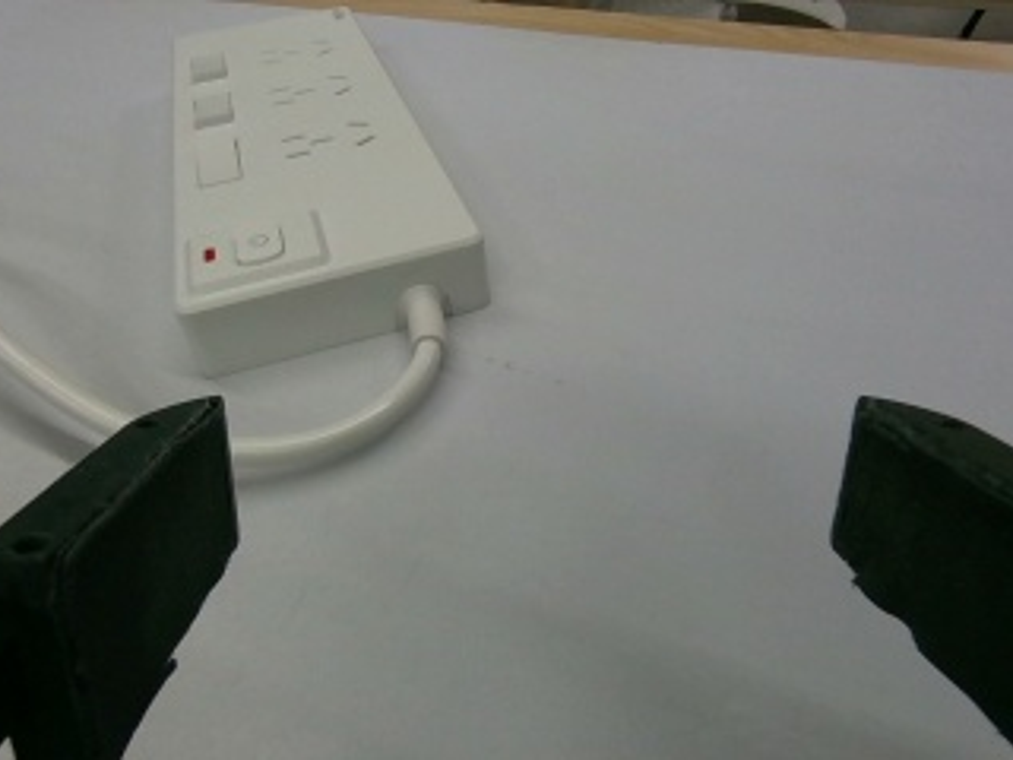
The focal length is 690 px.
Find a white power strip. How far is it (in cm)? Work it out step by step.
Position in the image: (324, 223)
Edges: (174, 210), (435, 158)
Apparent size = √((435 - 174)² + (210 - 158)²) = 266 px
Physical size ≈ 8.3 cm
Depth = focal length × physical size / apparent size = 690 × 8.3 / 266 = 21.5 cm
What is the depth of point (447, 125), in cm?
29.2
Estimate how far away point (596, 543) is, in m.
0.150
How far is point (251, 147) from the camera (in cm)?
23.7
